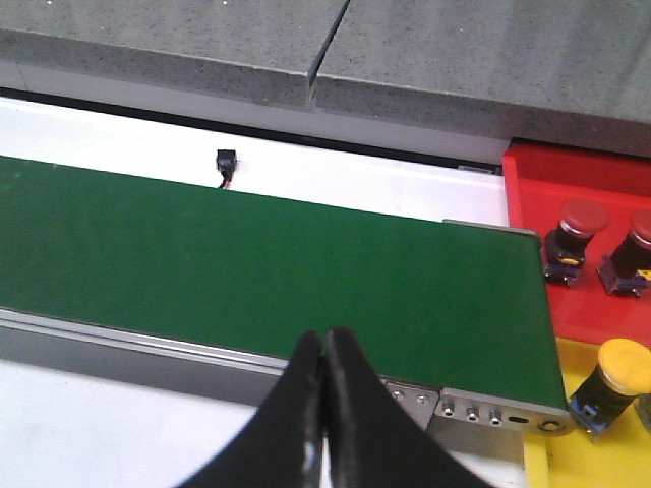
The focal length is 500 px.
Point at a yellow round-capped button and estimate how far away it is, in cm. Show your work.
Pixel: (625, 360)
Edge pixels: (624, 339), (624, 393)
Size in the image = 393 − 339 = 54 px
True size ≈ 3.5 cm
Depth = focal length × true size / size in the image = 500 × 3.5 / 54 = 32.4 cm
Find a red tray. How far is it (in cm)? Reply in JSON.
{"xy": [543, 175], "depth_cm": 55.7}
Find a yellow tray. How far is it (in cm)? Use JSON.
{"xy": [566, 462], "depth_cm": 34.6}
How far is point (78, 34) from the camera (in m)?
0.56
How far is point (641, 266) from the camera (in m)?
0.42
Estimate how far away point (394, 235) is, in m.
0.40
